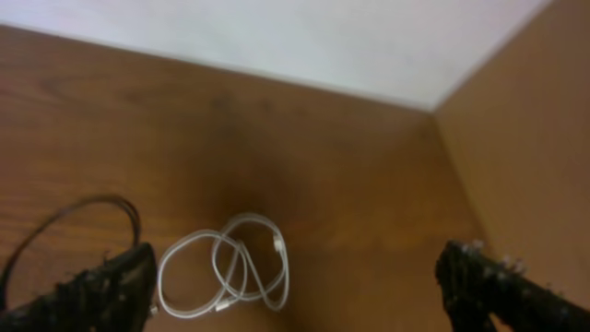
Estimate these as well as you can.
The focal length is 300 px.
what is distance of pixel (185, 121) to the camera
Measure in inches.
19.3 inches

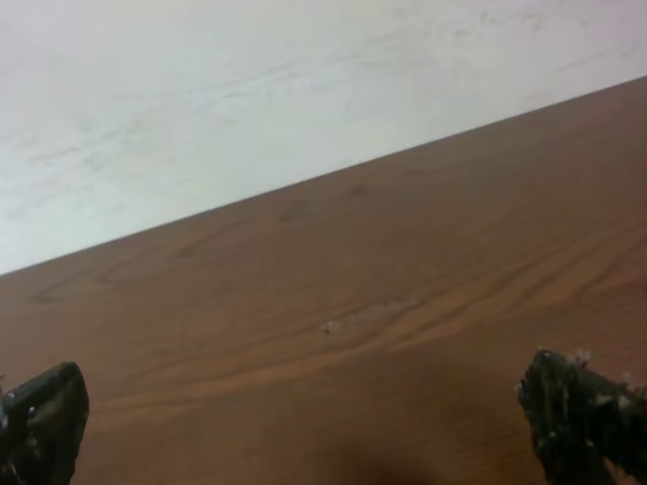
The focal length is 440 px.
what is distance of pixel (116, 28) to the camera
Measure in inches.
18.9 inches

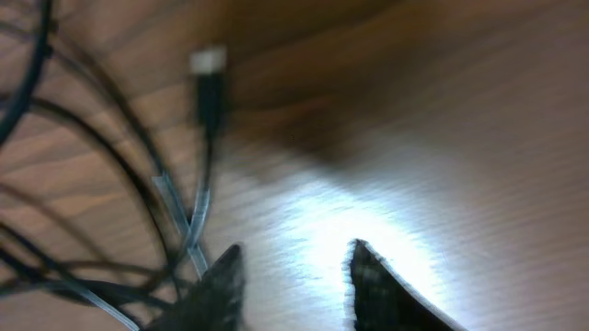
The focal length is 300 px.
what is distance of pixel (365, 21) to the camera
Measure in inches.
4.0 inches

